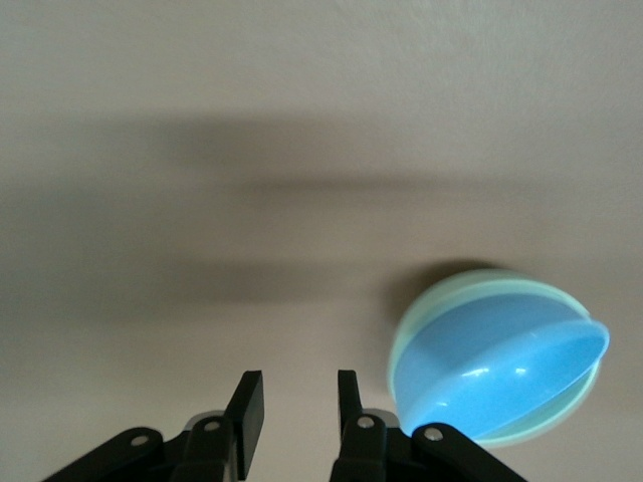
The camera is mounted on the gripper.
Out of point [465, 33] and point [601, 433], which is closer in?
Answer:
point [465, 33]
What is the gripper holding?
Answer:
The gripper isn't holding anything.
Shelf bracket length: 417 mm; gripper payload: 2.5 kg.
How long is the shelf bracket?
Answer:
417 mm
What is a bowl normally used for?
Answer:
Holding food
checking depth order, point [232, 347] or point [610, 236] nearer the camera?
Answer:
point [610, 236]
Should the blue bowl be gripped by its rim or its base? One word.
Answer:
Rim
which one closer to camera, the pale green bowl at [452, 294] or point [484, 336]?
Answer:
point [484, 336]
need distance point [601, 433] to point [412, 359]
No need to be exact. Don't use digits.
Answer:
two hundred forty-two millimetres
